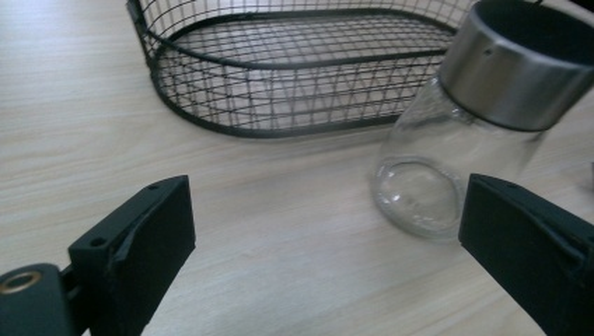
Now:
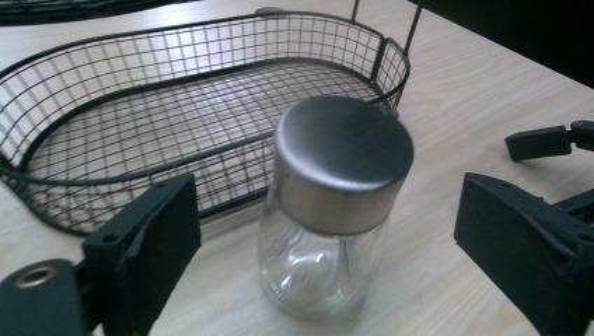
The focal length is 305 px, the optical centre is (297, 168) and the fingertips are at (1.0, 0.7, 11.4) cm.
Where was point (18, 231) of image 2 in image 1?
[153, 114]
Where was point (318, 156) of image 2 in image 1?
[524, 36]
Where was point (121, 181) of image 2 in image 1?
[270, 69]
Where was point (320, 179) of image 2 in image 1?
[530, 54]
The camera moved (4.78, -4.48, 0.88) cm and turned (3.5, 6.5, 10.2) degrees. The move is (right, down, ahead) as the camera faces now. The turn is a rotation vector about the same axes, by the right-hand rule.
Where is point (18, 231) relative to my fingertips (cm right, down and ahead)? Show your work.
Match in image 1: (153, 114)
Lens distortion: small
Without the rotation = (153, 114) rotated by (-3.5, -6.5, -10.2) degrees = (103, 161)
Parallax in x = 103 - 18 = 85 px
Pixels from centre = 103 - 297 = -194 px
Depth = (focal length * move right - pixels from centre * move ahead) / parallax = (305 * 4.78 - (-194) * 0.88) / 85 = (1457.9 - (-170.72)) / 85 = 1628.62 / 85 = 19.2 cm
Right of the camera = (x - centre x) * depth / focal length = (18 - 297) * 19.2 / 305 = -17.6 cm
Down from the camera = (y - centre y) * depth / focal length = (231 - 168) * 19.2 / 305 = 4.0 cm
Offset = (right, down, depth) - fingertips = (-17.6, 4.0, 19.2) - (1.0, 0.7, 11.4) = (-18.6, 3.3, 7.8) cm
Would closing now pinch that exact spot? no
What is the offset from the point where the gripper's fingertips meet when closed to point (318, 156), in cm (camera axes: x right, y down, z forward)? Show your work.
Match in image 1: (524, 36)
Lens distortion: small
Without the rotation = (524, 36) rotated by (-3.5, -6.5, -10.2) degrees = (447, 34)
Parallax in x = 447 - 318 = 129 px
Pixels from centre = 447 - 297 = 150 px
Depth = (focal length * move right - pixels from centre * move ahead) / parallax = (305 * 4.78 - 150 * 0.88) / 129 = (1457.9 - 132) / 129 = 1325.9 / 129 = 10.3 cm
Right of the camera = (x - centre x) * depth / focal length = (318 - 297) * 10.3 / 305 = 0.7 cm
Down from the camera = (y - centre y) * depth / focal length = (156 - 168) * 10.3 / 305 = -0.4 cm
Offset = (right, down, depth) - fingertips = (0.7, -0.4, 10.3) - (1.0, 0.7, 11.4) = (-0.3, -1.1, -1.1) cm
Would closing now pinch that exact spot? maybe
